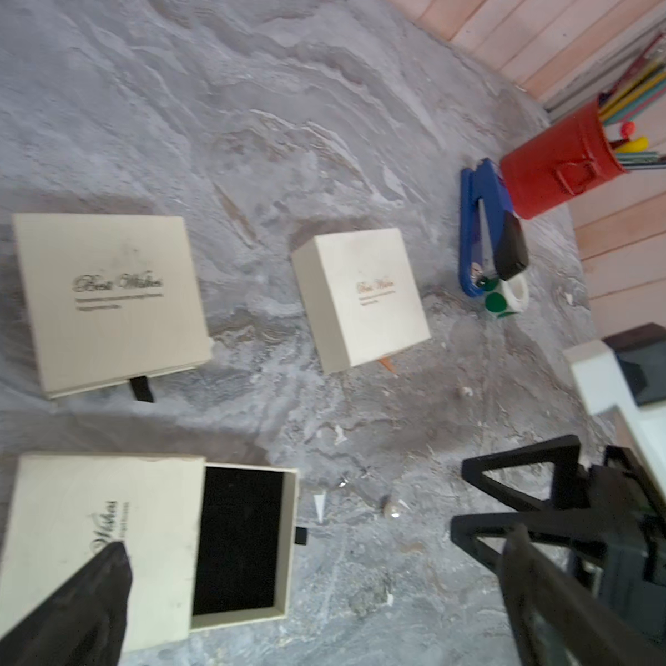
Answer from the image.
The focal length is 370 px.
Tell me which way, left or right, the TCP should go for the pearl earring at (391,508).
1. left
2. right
2
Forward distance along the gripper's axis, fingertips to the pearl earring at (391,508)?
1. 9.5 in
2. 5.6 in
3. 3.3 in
2
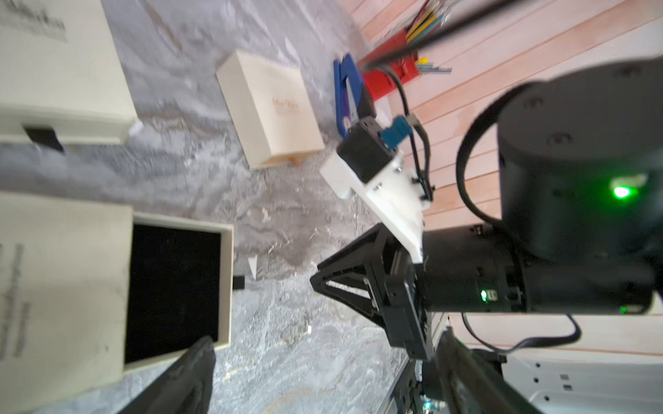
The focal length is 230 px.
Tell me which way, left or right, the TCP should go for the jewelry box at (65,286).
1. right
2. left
2
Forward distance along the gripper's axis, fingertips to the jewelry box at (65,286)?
0.4 in.
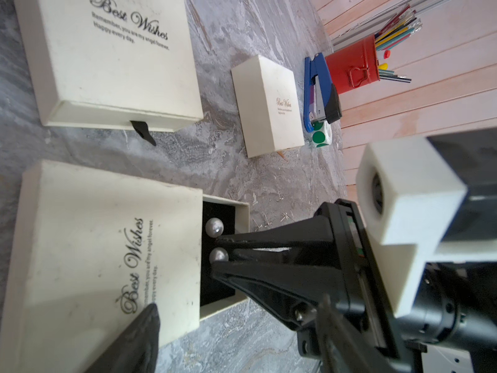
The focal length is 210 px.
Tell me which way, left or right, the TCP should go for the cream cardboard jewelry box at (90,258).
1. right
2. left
2
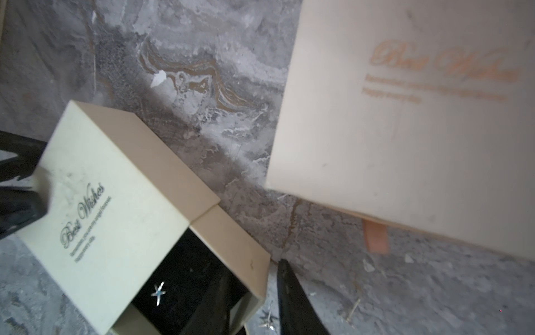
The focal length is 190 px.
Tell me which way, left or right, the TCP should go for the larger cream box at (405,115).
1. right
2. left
1
